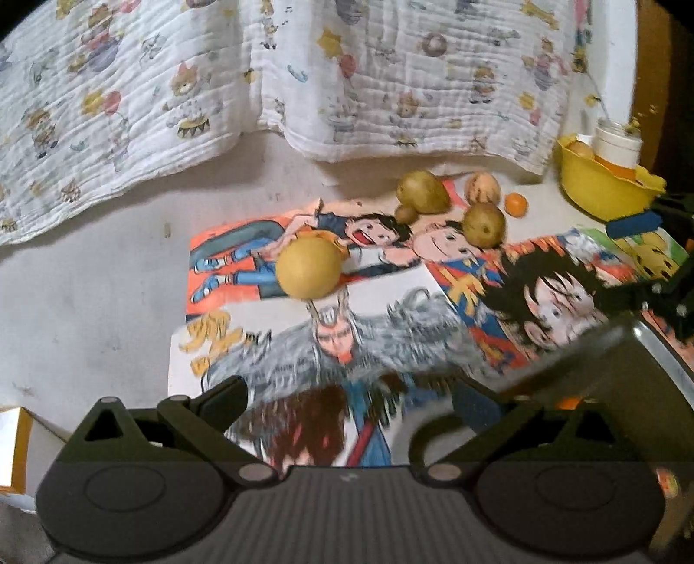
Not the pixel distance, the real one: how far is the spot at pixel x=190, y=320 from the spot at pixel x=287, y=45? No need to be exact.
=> ~27 cm
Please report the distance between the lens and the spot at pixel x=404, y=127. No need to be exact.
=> ~34 cm
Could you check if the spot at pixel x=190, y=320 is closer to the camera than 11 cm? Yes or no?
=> no
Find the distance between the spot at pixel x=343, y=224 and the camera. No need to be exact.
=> ~39 cm
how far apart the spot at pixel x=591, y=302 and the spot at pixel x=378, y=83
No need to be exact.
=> ~33 cm
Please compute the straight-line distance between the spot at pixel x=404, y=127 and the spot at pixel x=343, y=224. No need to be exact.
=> ~14 cm
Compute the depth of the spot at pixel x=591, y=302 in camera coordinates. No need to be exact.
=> ~27 cm
